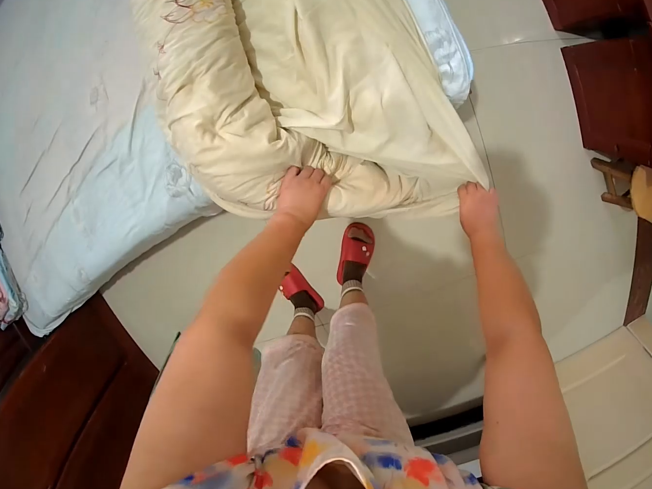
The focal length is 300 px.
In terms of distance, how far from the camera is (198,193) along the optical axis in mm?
633

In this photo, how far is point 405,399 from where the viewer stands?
146.1 cm

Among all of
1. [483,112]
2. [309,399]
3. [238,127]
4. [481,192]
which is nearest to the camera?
[238,127]

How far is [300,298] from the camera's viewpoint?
1139 millimetres

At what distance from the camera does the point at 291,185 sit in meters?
0.515

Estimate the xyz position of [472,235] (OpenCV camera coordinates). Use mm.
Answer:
(260, -18, 492)

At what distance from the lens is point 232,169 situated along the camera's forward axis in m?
0.449

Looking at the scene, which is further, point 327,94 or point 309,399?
point 309,399

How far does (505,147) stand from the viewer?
0.865 meters

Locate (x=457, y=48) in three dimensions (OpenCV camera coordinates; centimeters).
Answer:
(22.9, -37.6, 43.7)

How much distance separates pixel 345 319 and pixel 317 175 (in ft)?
1.358

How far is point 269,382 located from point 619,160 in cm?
150.2

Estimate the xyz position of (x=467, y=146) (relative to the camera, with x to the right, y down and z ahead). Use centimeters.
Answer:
(25.2, -18.4, 48.5)

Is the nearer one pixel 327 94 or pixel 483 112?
pixel 327 94

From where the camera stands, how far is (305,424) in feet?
1.830

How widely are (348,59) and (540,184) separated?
889 mm

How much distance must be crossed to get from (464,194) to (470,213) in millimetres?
53

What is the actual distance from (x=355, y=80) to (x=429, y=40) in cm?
16.9

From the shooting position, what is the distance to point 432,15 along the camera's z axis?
0.421m

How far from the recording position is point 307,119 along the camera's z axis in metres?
0.474

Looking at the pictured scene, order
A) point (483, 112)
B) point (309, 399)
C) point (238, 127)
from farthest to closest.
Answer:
point (483, 112) > point (309, 399) > point (238, 127)

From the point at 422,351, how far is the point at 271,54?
131.3cm
